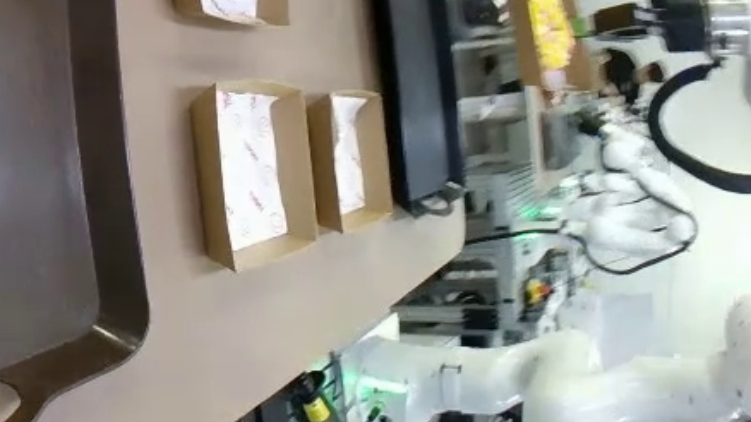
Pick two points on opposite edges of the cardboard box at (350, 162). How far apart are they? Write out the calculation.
Real span ≈ 15.2 cm
Endpoints: (343, 90), (357, 227)
Span in pixels = √((357 − 343)² + (227 − 90)²) = 138 px
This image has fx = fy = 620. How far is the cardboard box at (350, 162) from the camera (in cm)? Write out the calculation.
Distance = focal length × real span ÷ span in pixels = 620 × 15.2 ÷ 138 = 68.3 cm
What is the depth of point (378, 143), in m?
0.761
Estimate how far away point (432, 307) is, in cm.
264.8
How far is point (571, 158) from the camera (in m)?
2.685
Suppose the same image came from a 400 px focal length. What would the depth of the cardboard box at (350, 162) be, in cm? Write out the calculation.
Distance = focal length × real span ÷ span in pixels = 400 × 15.2 ÷ 138 = 44.1 cm
